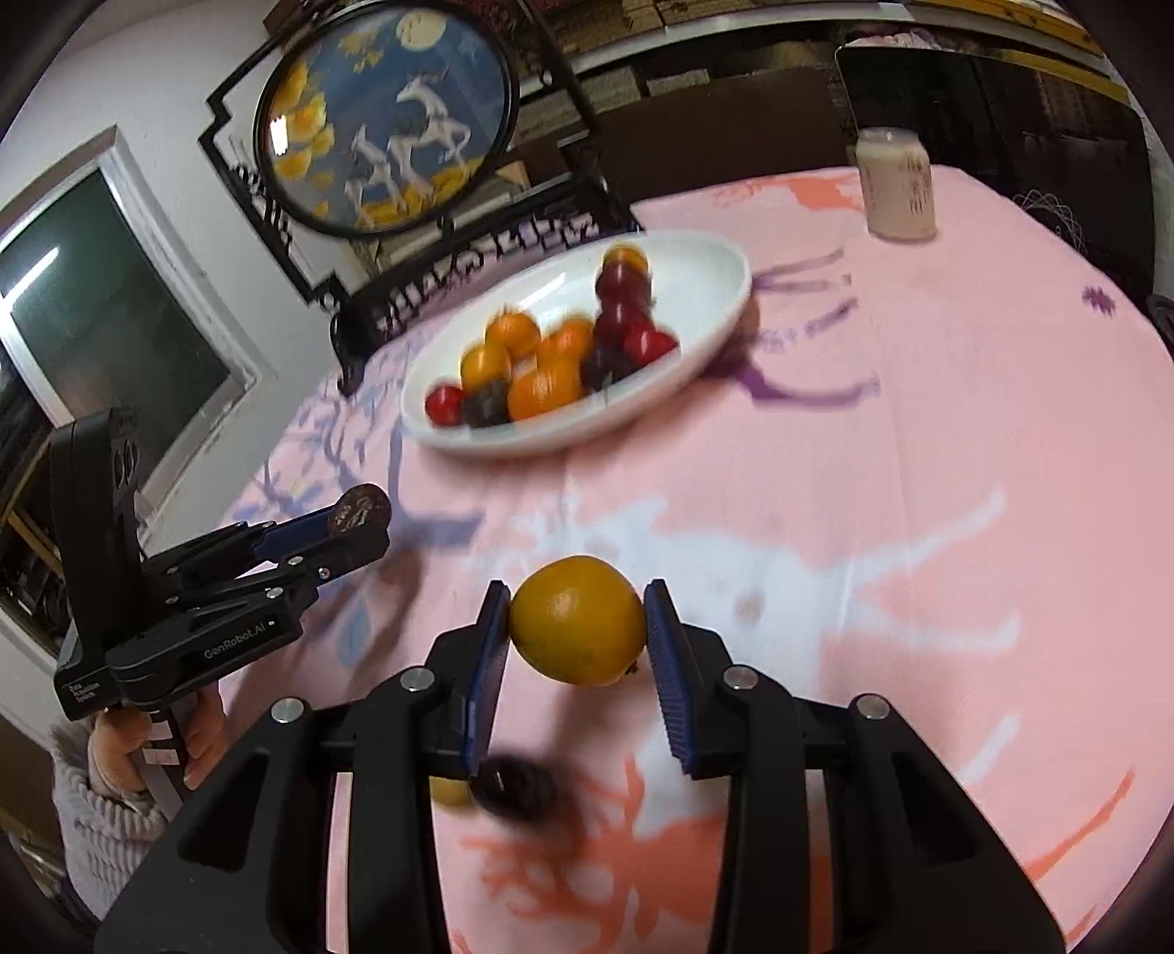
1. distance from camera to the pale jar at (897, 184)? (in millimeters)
221 millimeters.
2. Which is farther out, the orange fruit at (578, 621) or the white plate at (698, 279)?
The white plate.
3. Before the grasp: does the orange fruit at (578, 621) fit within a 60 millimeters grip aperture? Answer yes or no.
Yes.
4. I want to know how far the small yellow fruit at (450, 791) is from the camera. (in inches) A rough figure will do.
5 inches.
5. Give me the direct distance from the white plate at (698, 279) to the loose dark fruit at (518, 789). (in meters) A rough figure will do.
0.31 meters.
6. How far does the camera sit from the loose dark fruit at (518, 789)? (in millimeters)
113 millimeters.
